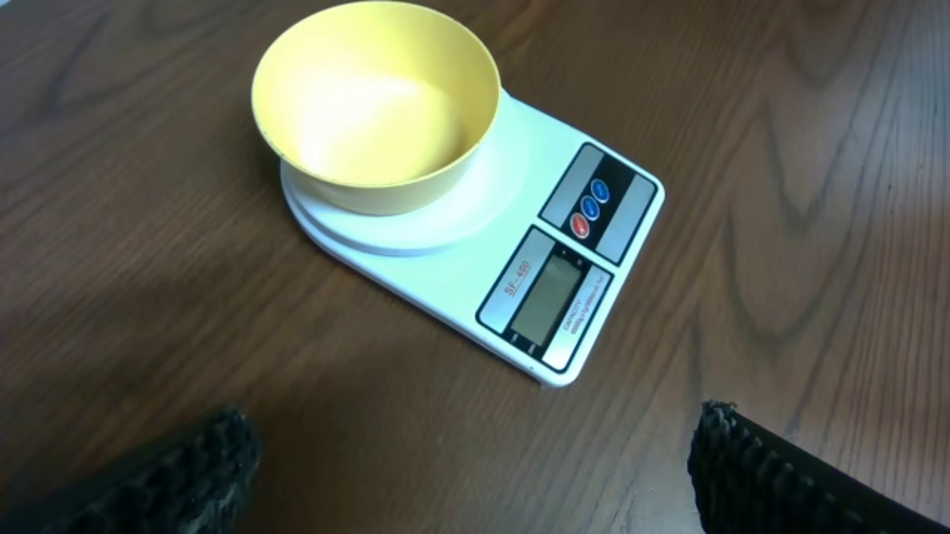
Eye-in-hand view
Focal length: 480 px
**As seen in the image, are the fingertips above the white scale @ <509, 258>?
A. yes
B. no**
B

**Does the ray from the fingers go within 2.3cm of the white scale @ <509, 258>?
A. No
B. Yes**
A

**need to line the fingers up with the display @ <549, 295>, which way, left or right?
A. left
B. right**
B

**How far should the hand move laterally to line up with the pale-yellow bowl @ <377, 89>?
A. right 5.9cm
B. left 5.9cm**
B

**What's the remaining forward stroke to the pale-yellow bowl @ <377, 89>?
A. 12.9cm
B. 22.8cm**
B

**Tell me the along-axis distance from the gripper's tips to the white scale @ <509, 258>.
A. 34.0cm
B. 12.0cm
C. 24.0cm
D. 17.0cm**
D

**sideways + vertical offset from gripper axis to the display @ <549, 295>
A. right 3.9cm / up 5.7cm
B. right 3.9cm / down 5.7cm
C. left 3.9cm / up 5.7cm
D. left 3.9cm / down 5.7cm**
B

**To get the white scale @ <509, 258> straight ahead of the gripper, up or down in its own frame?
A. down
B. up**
A

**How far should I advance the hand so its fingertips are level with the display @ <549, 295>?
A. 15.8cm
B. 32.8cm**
A

